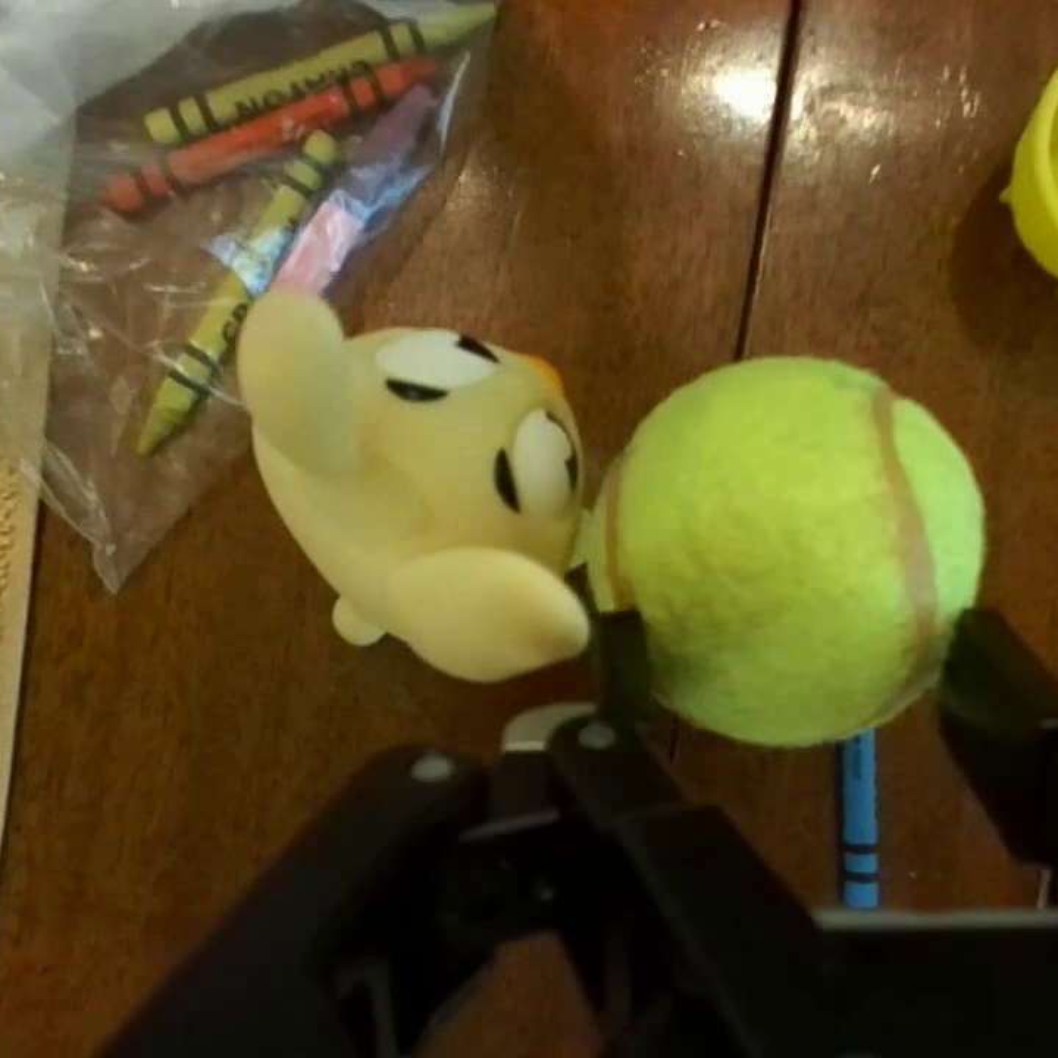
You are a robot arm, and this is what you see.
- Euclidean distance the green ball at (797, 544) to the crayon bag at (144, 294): 6.8 inches.
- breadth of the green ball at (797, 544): 2.2 inches.
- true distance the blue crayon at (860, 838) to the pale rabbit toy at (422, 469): 5.8 inches.
